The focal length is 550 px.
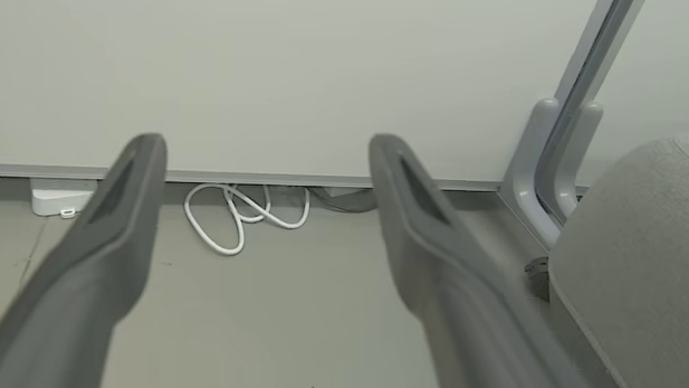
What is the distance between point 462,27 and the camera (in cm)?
73.9

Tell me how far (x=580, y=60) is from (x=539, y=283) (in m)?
0.333

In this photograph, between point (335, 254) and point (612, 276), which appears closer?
point (612, 276)

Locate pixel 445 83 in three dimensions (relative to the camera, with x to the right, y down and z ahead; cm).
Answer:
(14.5, -16.1, 79.2)

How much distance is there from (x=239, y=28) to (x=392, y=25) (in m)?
0.204

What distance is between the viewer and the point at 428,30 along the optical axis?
0.730m

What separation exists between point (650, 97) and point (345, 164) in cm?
50.1

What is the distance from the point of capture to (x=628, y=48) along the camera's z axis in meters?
0.829

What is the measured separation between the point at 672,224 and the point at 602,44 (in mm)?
370

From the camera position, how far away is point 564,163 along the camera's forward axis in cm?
93.3

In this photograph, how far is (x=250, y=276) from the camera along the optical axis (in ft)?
2.497

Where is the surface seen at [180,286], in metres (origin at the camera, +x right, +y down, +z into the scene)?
(-0.214, 0.120, 0.717)

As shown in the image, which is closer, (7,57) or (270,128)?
(7,57)

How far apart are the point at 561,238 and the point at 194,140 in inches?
19.37

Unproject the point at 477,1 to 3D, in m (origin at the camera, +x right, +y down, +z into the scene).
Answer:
(0.178, -0.257, 0.719)

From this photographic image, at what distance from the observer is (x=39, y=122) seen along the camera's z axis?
0.679 meters

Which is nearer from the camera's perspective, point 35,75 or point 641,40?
point 35,75

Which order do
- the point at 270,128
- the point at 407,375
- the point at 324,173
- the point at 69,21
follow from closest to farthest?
the point at 69,21 → the point at 407,375 → the point at 270,128 → the point at 324,173

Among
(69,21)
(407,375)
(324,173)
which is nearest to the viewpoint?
(69,21)

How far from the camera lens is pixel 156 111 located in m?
0.710

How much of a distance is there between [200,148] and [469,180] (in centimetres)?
44.4

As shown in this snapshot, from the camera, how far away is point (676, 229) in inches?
21.54

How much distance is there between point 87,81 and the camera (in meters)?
0.658
